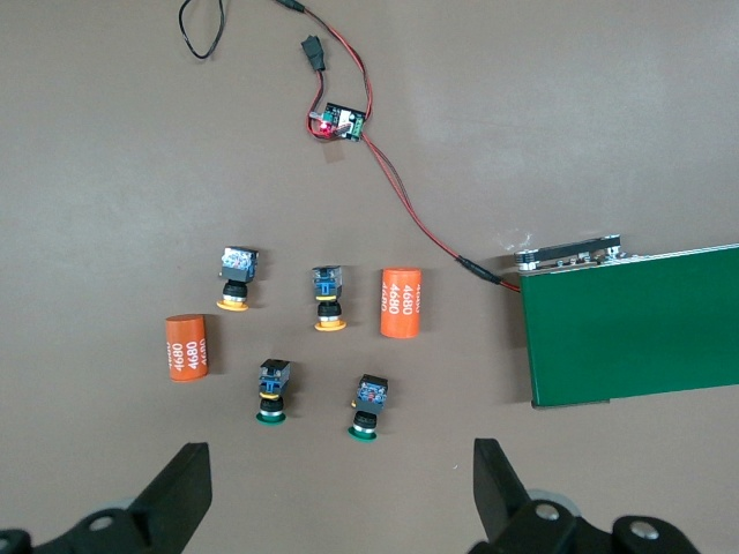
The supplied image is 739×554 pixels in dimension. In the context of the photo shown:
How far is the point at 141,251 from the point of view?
1.917 feet

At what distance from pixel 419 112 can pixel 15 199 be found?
54.0cm

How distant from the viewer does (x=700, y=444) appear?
1.828 ft

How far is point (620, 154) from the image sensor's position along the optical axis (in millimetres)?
518

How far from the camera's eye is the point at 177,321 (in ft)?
1.812

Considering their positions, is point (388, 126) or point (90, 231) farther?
point (90, 231)

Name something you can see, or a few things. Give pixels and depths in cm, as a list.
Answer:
- long dark green conveyor belt (635, 329): 47.5 cm
- small circuit board (342, 120): 52.9 cm

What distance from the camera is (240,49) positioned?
53.8 cm

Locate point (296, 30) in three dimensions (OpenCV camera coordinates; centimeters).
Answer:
(-9.2, -30.0, 53.0)

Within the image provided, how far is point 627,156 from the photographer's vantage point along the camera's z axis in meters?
0.518

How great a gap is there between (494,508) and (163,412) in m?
0.598

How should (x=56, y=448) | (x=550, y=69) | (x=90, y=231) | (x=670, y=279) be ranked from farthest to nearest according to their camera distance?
1. (x=56, y=448)
2. (x=90, y=231)
3. (x=550, y=69)
4. (x=670, y=279)

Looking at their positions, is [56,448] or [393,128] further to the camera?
[56,448]

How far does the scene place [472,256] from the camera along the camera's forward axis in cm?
55.0

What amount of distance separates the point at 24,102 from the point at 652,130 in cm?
77.2

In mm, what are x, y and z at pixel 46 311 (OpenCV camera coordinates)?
(-446, 40, 606)

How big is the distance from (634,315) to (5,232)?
31.03 inches

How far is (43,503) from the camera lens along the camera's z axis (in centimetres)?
64.8
